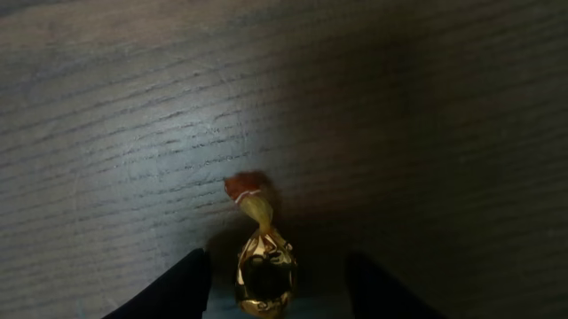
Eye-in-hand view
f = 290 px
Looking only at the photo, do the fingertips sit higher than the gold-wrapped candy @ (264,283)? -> yes
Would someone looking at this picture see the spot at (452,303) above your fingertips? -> no
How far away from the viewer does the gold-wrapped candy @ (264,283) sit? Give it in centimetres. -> 9 cm
